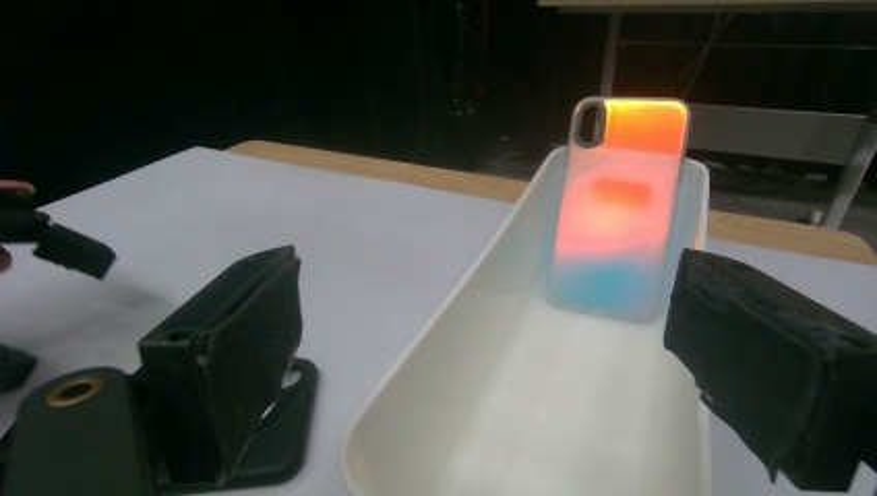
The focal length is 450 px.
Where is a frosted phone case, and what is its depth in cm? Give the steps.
Location: (623, 166)
Edge pixels: (599, 312), (634, 100)
Size in the image = sqrt((634 - 599)**2 + (312 - 100)**2) = 215 px
Actual size ~ 14.2 cm
Distance = focal length * actual size / size in the image = 450 * 14.2 / 215 = 29.7 cm
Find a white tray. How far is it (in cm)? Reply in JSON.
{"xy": [534, 397], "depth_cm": 25.3}
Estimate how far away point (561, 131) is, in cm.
172.6
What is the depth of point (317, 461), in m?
0.23
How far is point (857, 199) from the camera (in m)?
1.66
